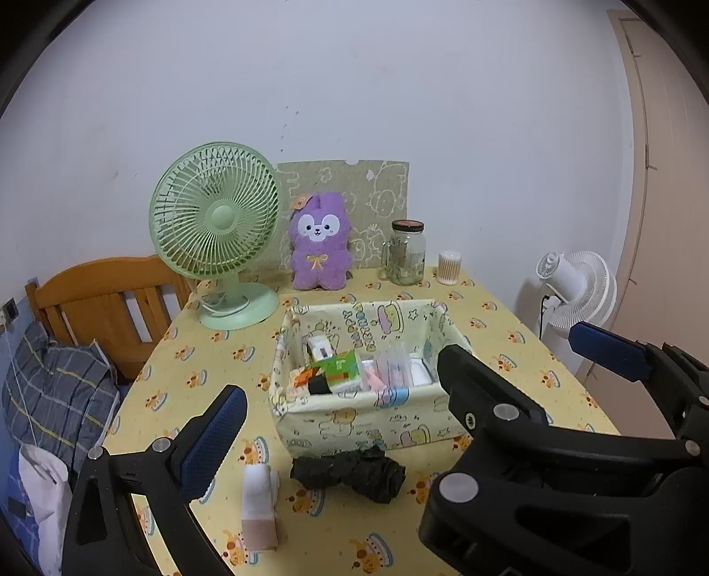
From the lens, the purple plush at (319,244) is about 56.4 cm away.
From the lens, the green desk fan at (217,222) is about 33.4 cm away.
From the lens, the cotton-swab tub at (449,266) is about 61.2 cm away.
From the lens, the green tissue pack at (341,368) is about 23.8 cm away.
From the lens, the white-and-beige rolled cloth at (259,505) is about 19.1 cm away.
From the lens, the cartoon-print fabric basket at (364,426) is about 22.9 cm away.
